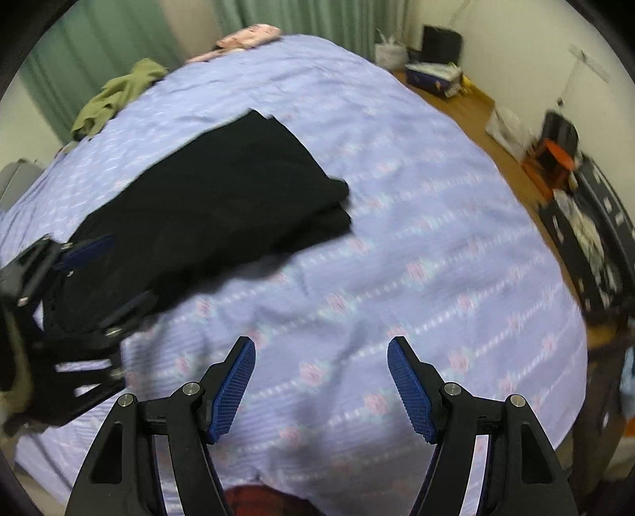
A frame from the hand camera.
### Estimate depth: the surface at (325, 185).
Roughly 27.0 centimetres

### Between the surface at (337, 259) and the surface at (333, 65), what's closest to the camera?
The surface at (337, 259)

### How far does the camera sit from the surface at (325, 323)?
Roughly 21.7 centimetres

### Where along the depth axis is the surface at (275, 229), counting from the camera?
Roughly 23.3 centimetres

